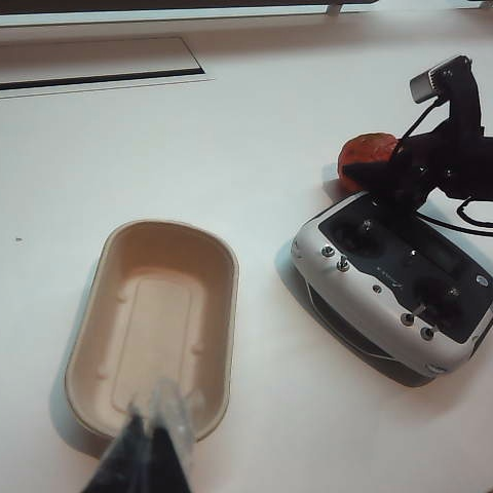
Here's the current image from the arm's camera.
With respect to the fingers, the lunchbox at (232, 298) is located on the right.
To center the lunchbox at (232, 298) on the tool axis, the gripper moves 41 millimetres to the right and 137 millimetres down.
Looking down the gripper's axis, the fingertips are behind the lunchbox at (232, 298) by 243 millimetres.
